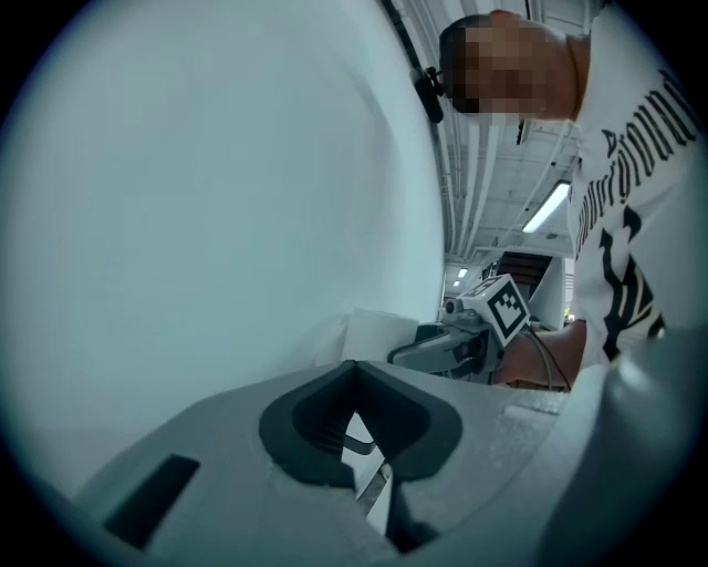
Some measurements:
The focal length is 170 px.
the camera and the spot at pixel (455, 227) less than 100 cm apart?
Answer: Nope
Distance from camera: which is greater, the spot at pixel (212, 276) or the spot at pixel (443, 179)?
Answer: The spot at pixel (443, 179)
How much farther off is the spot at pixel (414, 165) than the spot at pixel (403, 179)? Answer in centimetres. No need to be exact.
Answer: 11 cm
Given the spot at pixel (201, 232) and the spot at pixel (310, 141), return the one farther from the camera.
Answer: The spot at pixel (310, 141)
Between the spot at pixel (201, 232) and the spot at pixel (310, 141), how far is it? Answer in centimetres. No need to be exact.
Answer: 15 cm
